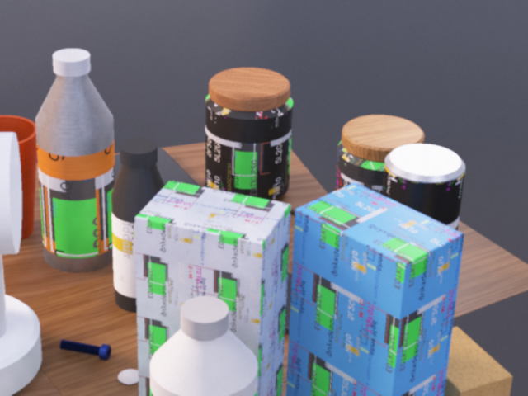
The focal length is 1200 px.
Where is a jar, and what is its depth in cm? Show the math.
Location: (248, 133)
Edges: (206, 131), (290, 135)
Span in the image = √((290 − 206)² + (135 − 131)²) = 84 px
Physical span ≈ 8.1 cm
Distance from the camera = focal length × physical span ÷ span in the image = 1200 × 8.1 ÷ 84 = 115.7 cm
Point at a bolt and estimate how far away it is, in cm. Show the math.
Location: (87, 349)
Edges: (59, 347), (111, 352)
Span in the image = √((111 − 59)² + (352 − 347)²) = 52 px
Physical span ≈ 4.2 cm
Distance from the camera = focal length × physical span ÷ span in the image = 1200 × 4.2 ÷ 52 = 96.9 cm
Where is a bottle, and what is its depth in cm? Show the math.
Location: (75, 168)
Edges: (71, 48), (80, 272)
Span in the image = √((80 − 71)² + (272 − 48)²) = 224 px
Physical span ≈ 19.5 cm
Distance from the camera = focal length × physical span ÷ span in the image = 1200 × 19.5 ÷ 224 = 104.5 cm
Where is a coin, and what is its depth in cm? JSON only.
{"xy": [129, 377], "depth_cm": 91.5}
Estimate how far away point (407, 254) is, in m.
0.767
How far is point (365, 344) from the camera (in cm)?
80.8
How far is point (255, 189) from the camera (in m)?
1.150
